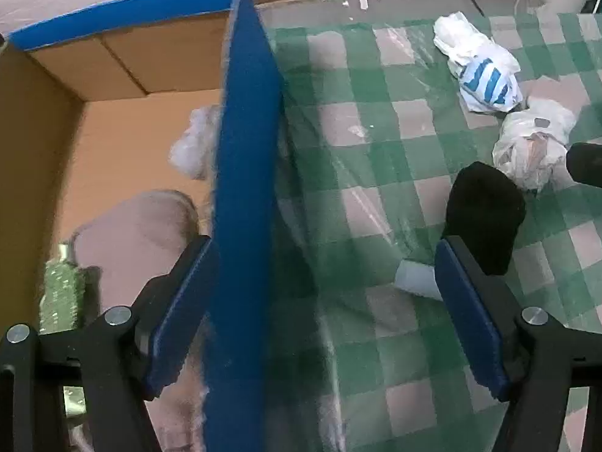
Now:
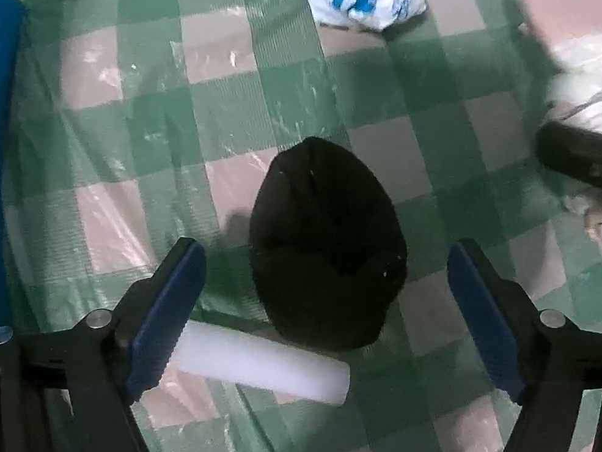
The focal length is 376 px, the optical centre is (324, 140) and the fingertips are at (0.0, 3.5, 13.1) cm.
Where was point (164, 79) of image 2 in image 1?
[388, 135]
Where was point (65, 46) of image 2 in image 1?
[321, 109]
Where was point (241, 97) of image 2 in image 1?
[429, 148]
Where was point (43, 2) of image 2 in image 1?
[298, 79]
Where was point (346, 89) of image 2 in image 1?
[482, 147]
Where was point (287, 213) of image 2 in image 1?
[473, 195]
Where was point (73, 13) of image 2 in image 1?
[322, 89]
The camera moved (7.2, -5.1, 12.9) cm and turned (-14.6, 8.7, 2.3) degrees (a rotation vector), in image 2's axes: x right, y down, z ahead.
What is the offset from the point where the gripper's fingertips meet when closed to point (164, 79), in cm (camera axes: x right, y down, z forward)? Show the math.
In image 1: (388, 135)
Lens distortion: too large to triangulate
Depth by eye ≈ 14.7 cm
Right of the camera ≈ -6.7 cm
Down from the camera ≈ -2.6 cm
Offset = (right, down, depth) − fingertips = (-6.7, -2.6, 14.7) − (0.0, 3.5, 13.1) = (-6.7, -6.1, 1.6) cm
Would the fingertips close on that exact spot? no
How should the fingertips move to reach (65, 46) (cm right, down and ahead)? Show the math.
In image 1: (321, 109)
Lens distortion: too large to triangulate
Depth by eye ≈ 13.7 cm
Right of the camera ≈ -11.8 cm
Down from the camera ≈ -4.3 cm
Offset = (right, down, depth) − fingertips = (-11.8, -4.3, 13.7) − (0.0, 3.5, 13.1) = (-11.8, -7.8, 0.6) cm
Would the fingertips close on that exact spot? no
